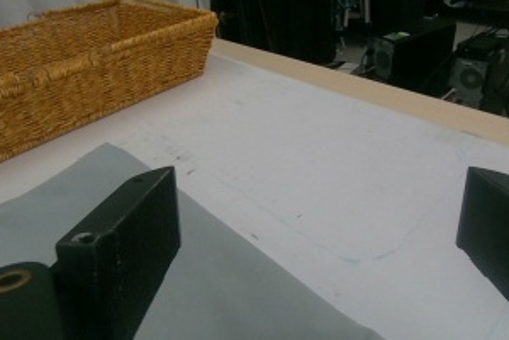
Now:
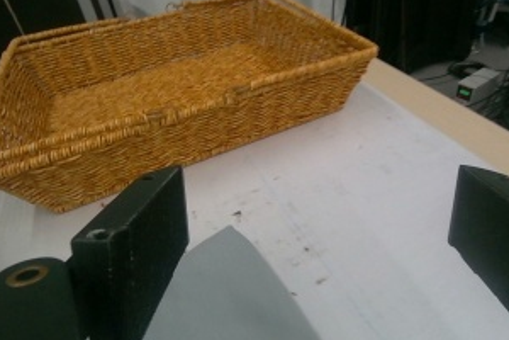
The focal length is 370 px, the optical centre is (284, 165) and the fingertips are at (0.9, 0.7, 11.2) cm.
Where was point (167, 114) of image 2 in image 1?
[38, 76]
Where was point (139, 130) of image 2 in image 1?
[14, 91]
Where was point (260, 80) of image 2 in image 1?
[119, 43]
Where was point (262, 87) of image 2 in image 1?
[123, 50]
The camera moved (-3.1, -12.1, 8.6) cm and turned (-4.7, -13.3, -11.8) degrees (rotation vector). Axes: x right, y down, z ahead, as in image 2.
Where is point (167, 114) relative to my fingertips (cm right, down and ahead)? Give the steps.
Same point in image 1: (38, 76)
Lens distortion: small
Corrected for the turn = (38, 76) rotated by (4.7, 13.3, 11.8) degrees = (165, 18)
Disparity in y = 18 - 114 = -96 px
Pixels from centre = 18 - 165 = -147 px
Depth = (focal length * move down - pixels from centre * move ahead) / disparity = (370 * (-12.1) - (-147) * 8.6) / (-96) = (-4477 - (-1264.2)) / (-96) = -3212.8 / (-96) = 33.5 cm
Right of the camera = (x - centre x) * depth / focal length = (167 - 284) * 33.5 / 370 = -10.6 cm
Down from the camera = (y - centre y) * depth / focal length = (114 - 165) * 33.5 / 370 = -4.6 cm
Offset = (right, down, depth) - fingertips = (-10.6, -4.6, 33.5) - (0.9, 0.7, 11.2) = (-11.5, -5.3, 22.3) cm
Between the fingers? no
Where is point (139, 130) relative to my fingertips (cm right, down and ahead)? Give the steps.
Same point in image 1: (14, 91)
Lens distortion: small
Corrected for the turn = (14, 91) rotated by (4.7, 13.3, 11.8) degrees = (144, 29)
Disparity in y = 29 - 130 = -101 px
Pixels from centre = 29 - 165 = -136 px
Depth = (focal length * move down - pixels from centre * move ahead) / disparity = (370 * (-12.1) - (-136) * 8.6) / (-101) = (-4477 - (-1169.6)) / (-101) = -3307.4 / (-101) = 32.7 cm
Right of the camera = (x - centre x) * depth / focal length = (139 - 284) * 32.7 / 370 = -12.8 cm
Down from the camera = (y - centre y) * depth / focal length = (130 - 165) * 32.7 / 370 = -3.1 cm
Offset = (right, down, depth) - fingertips = (-12.8, -3.1, 32.7) - (0.9, 0.7, 11.2) = (-13.7, -3.8, 21.5) cm
Between the fingers? no
